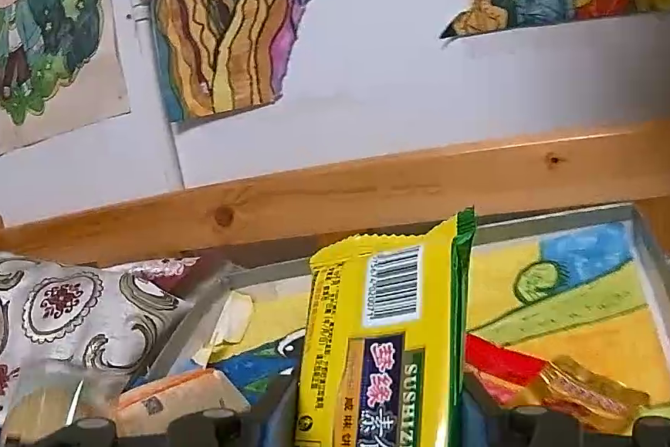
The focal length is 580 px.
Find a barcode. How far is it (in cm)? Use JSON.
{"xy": [394, 275], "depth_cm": 14.5}
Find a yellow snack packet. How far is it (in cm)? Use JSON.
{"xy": [377, 440], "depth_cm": 12.0}
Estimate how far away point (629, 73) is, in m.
0.43
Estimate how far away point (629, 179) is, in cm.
39.1
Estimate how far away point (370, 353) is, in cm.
13.4
